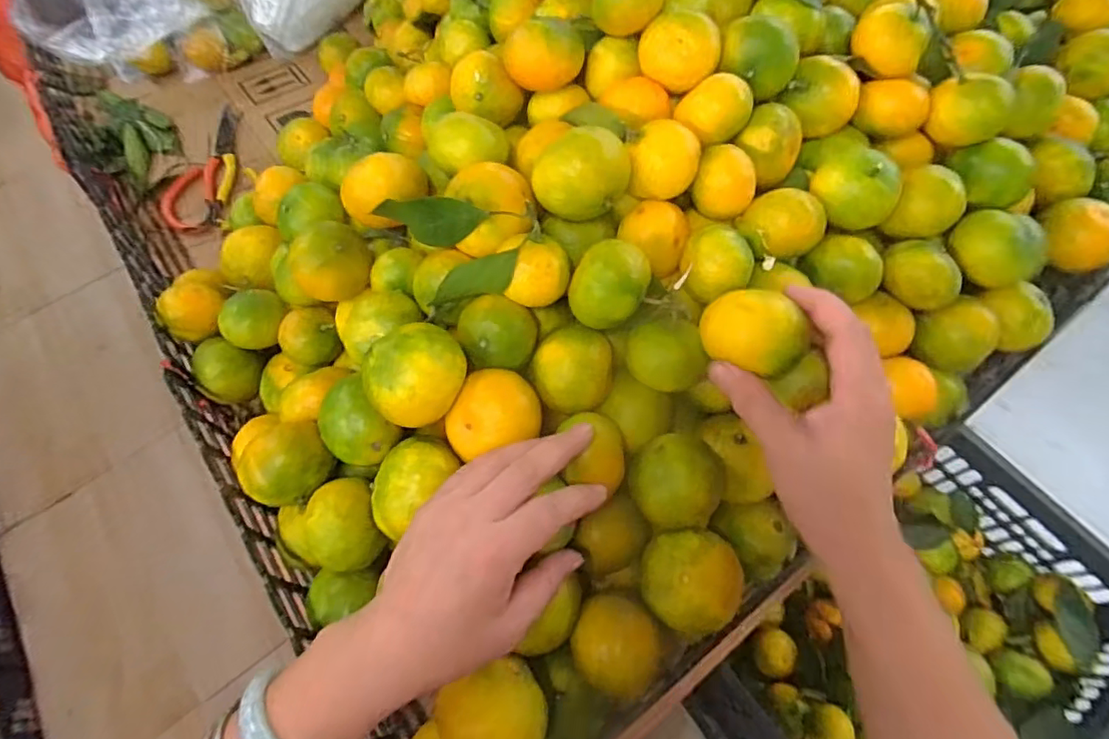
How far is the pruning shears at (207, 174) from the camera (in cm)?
64.5
